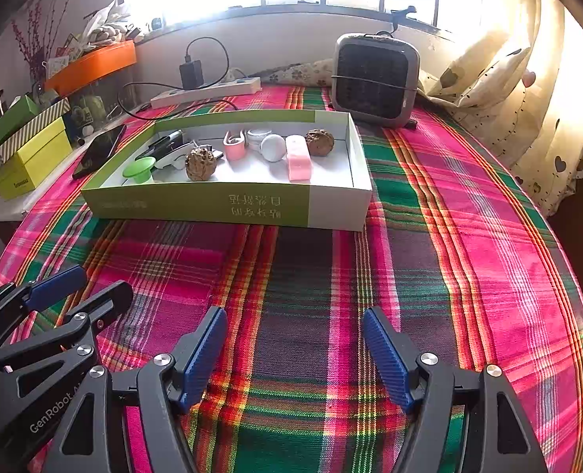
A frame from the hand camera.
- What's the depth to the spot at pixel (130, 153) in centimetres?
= 21.8
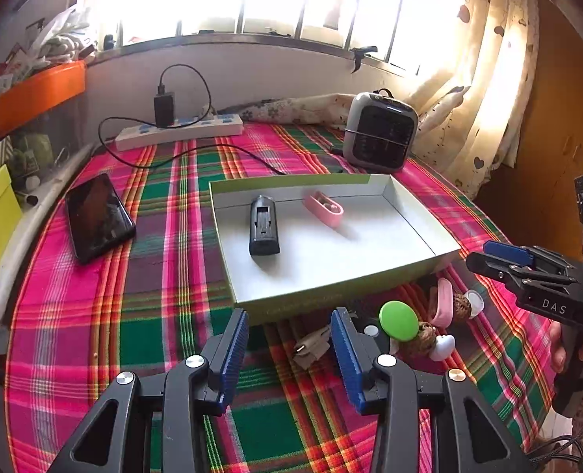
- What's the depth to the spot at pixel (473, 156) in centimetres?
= 72.6
